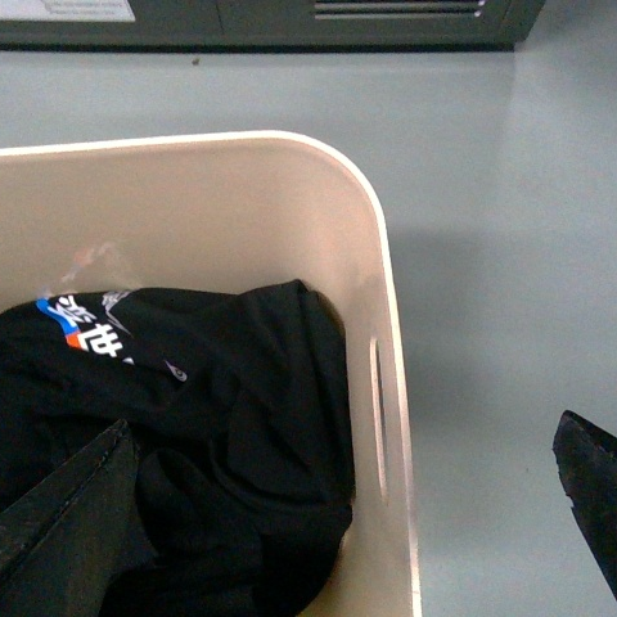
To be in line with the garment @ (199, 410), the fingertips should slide 2.9 inches left.
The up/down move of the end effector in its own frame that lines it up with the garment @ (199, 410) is 7.1 inches down.
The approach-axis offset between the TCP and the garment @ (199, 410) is 8.5 inches.
